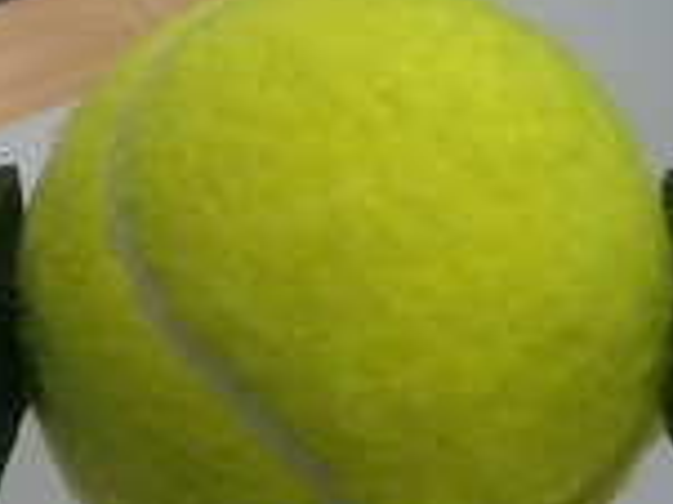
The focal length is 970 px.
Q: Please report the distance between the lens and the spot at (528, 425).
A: about 0.087 m
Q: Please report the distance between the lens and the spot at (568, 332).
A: about 0.088 m
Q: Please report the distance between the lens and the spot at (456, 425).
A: about 0.085 m
